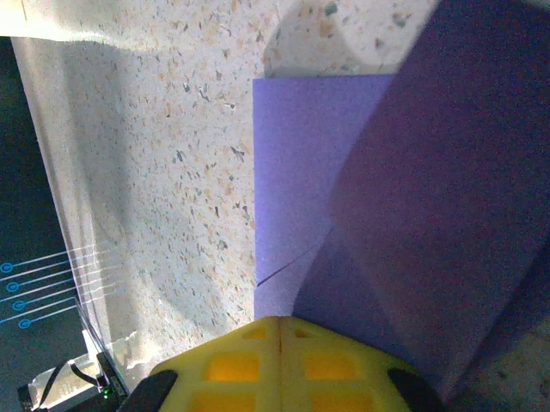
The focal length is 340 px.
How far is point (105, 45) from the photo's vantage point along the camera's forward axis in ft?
0.547

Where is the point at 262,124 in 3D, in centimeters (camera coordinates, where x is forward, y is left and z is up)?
(8.2, 0.3, 2.1)

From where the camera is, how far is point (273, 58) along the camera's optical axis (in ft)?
0.251

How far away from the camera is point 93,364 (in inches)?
20.30

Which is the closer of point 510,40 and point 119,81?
point 510,40

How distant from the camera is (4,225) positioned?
56.8cm

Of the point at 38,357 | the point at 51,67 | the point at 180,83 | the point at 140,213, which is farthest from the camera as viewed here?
the point at 38,357

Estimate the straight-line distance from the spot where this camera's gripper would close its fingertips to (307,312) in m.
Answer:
0.013

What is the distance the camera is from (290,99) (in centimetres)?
7.2

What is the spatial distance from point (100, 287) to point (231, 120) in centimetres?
33.6

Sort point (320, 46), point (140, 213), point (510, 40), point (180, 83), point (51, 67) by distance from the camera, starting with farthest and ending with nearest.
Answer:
point (51, 67) → point (140, 213) → point (180, 83) → point (320, 46) → point (510, 40)

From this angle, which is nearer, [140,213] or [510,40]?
[510,40]

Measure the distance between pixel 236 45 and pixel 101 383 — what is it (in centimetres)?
53.6

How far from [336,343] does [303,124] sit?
0.157ft

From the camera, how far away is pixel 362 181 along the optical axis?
0.205 feet

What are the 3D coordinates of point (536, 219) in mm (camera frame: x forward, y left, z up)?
(45, -35, -1)

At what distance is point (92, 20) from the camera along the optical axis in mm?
173

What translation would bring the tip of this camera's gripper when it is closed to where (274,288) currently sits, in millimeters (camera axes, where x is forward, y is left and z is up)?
(2, 2, 12)

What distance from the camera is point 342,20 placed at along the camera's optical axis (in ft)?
0.199

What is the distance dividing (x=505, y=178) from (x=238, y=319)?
9.7 cm

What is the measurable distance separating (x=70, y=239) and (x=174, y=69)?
18.19 inches

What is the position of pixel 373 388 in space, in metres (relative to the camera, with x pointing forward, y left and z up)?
(0.057, -0.017, -0.031)

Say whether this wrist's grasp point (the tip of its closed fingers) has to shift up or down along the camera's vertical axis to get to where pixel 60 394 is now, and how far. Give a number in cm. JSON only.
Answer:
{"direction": "down", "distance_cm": 24.7}

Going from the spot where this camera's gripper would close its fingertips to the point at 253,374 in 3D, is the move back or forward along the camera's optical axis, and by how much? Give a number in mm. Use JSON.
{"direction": "back", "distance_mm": 22}

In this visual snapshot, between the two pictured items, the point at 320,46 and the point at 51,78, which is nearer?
the point at 320,46

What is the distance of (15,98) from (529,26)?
716 millimetres

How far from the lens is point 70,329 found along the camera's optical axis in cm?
64.8
